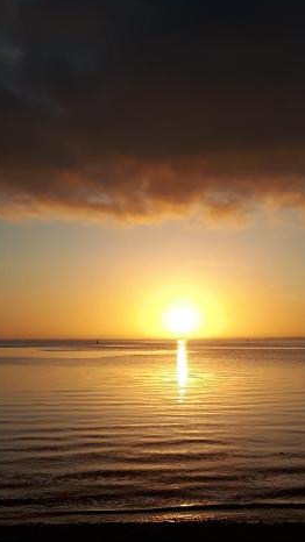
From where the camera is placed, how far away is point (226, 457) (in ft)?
78.6

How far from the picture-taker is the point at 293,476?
20568mm

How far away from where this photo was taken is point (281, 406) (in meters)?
41.6

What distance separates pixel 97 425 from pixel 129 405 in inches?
389

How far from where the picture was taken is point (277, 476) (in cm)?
2073

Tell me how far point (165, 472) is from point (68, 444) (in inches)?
283

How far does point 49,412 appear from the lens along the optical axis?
127 ft

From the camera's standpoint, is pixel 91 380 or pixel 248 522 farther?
pixel 91 380

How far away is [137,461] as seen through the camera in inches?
920

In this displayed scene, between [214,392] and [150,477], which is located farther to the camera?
[214,392]

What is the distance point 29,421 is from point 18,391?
18.7 meters

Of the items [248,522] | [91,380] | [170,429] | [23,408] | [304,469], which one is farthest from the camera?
[91,380]

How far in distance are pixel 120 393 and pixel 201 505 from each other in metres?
34.2

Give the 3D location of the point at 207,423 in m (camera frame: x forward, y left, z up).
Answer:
(33.44, -3.32, -9.24)

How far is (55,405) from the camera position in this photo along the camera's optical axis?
4228cm

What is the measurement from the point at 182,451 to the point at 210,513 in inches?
365

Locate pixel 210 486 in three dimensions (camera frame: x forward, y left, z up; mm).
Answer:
(19398, -2029, -7670)

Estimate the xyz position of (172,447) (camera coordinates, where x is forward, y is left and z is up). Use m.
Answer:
(26.47, -0.95, -8.44)

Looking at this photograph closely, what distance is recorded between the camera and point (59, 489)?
1928 centimetres

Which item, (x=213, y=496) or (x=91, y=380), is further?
(x=91, y=380)

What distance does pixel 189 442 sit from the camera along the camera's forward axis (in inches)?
1096

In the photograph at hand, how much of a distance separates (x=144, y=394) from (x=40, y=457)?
2609 cm

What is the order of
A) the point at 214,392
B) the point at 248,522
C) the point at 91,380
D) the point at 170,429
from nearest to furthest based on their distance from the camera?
the point at 248,522 < the point at 170,429 < the point at 214,392 < the point at 91,380
